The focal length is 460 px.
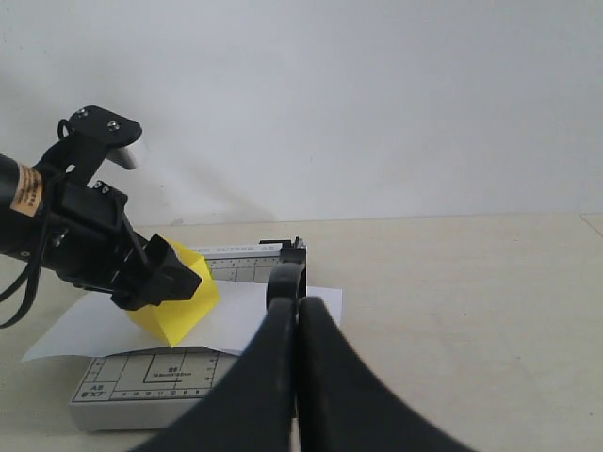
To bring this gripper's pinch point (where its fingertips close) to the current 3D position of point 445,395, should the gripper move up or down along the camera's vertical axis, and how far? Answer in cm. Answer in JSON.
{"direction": "down", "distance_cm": 13.9}

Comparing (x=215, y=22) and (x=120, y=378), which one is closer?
(x=120, y=378)

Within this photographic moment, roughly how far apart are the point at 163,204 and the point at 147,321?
327 mm

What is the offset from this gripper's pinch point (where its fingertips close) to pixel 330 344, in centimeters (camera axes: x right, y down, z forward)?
(0.7, -0.6, -2.9)

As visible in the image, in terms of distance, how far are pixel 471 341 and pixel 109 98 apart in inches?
21.35

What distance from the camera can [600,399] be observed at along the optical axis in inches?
15.88

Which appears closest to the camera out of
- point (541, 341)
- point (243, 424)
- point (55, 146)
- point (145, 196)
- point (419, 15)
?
point (243, 424)

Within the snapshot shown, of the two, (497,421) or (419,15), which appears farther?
(419,15)

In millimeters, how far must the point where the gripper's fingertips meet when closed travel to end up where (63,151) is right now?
272

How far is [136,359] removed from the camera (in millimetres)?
425

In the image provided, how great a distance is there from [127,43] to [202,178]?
0.206 m

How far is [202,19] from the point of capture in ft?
1.920

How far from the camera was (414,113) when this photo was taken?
631mm

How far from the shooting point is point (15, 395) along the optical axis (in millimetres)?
443

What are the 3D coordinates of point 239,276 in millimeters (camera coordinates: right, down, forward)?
(-65, 87, 531)

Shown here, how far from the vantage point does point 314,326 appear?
9.9 centimetres

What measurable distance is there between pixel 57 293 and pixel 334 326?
57.9 centimetres

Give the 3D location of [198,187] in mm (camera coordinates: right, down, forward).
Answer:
(-148, -18, 701)

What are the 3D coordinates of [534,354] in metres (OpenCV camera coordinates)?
(0.229, 0.149, 0.453)

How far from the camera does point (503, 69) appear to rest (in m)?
0.598

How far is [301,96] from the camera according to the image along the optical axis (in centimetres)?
62.6

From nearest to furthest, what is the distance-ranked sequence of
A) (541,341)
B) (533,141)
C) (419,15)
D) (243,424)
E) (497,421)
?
(243,424) < (497,421) < (541,341) < (419,15) < (533,141)

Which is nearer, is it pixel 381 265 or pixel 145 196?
pixel 381 265

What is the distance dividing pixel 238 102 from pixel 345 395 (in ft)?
1.935

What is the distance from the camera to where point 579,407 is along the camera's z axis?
0.398 meters

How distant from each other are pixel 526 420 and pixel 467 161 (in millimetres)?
363

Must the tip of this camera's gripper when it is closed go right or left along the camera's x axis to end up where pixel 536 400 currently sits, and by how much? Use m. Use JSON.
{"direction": "right", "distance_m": 0.207}
